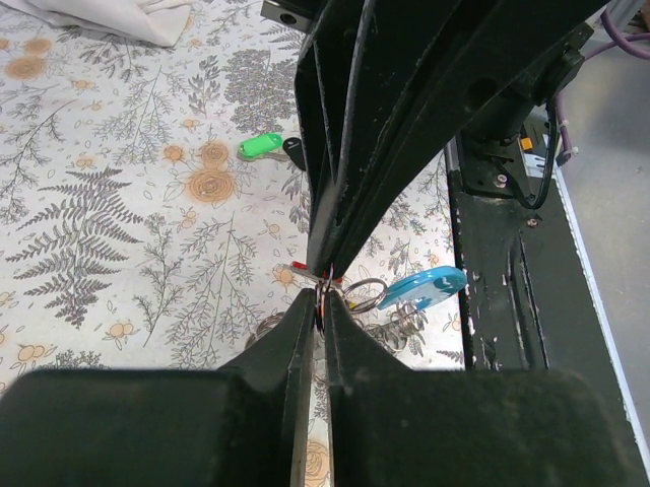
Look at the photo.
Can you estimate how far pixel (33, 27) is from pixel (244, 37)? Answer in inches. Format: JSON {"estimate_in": 9.6}
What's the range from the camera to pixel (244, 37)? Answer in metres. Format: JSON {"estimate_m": 0.501}
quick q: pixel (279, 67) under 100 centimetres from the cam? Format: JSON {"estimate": true}
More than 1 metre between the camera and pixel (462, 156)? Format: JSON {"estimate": false}
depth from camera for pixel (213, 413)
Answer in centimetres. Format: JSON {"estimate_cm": 3.2}
